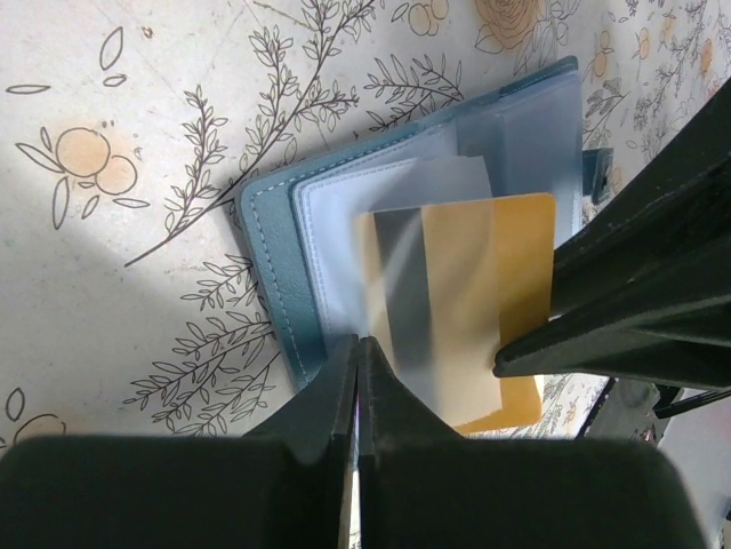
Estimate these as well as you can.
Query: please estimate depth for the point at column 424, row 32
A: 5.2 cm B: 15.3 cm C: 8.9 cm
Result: B: 15.3 cm
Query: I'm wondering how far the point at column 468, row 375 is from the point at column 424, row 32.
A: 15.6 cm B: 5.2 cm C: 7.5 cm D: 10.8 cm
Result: D: 10.8 cm
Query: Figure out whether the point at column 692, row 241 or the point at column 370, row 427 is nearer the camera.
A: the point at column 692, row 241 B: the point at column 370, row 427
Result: B: the point at column 370, row 427
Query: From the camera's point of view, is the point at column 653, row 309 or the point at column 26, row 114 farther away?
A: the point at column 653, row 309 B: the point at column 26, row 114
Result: A: the point at column 653, row 309
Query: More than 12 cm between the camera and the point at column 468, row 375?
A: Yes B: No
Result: A: Yes
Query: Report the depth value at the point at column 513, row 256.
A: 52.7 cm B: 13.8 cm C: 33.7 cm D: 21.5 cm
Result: B: 13.8 cm
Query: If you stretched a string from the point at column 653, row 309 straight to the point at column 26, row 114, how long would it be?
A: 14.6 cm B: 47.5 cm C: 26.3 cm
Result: A: 14.6 cm
